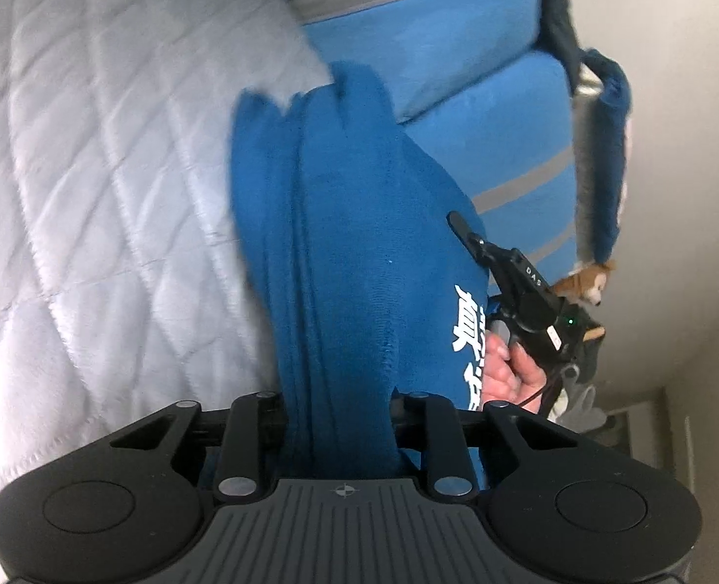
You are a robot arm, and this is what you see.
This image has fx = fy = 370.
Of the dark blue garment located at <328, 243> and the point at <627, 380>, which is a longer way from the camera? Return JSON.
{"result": "point at <627, 380>"}
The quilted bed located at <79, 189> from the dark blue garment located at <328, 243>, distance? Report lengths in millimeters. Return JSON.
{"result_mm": 97}
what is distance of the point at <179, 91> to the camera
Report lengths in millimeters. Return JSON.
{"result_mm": 151}
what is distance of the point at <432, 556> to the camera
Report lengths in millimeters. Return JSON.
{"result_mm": 43}
